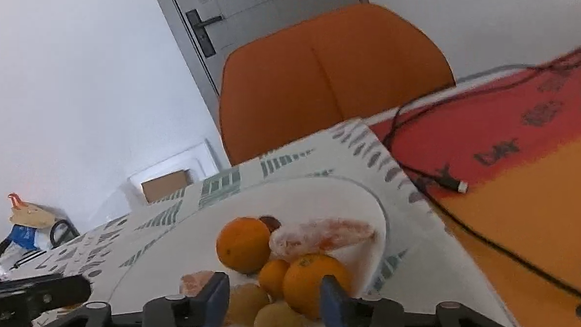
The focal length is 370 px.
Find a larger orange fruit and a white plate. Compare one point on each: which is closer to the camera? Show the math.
Larger orange fruit: pixel (304, 276), depth ≈ 19.2 cm
White plate: pixel (187, 250), depth ≈ 30.1 cm
Comparison: 19.2 < 30.1
Closer to the camera: larger orange fruit
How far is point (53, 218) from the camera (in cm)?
170.9
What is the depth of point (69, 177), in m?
1.742
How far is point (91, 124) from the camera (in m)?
1.647
